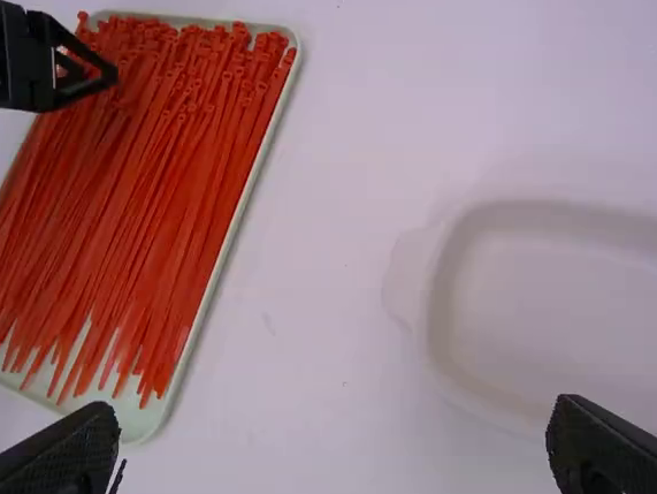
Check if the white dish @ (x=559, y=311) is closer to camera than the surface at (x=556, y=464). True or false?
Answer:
False.
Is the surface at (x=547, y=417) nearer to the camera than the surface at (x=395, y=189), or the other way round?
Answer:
The surface at (x=547, y=417).
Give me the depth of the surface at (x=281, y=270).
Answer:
Around 35.4 cm.
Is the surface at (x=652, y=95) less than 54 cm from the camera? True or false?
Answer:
True.
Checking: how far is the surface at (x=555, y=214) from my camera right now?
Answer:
Around 29.1 cm.
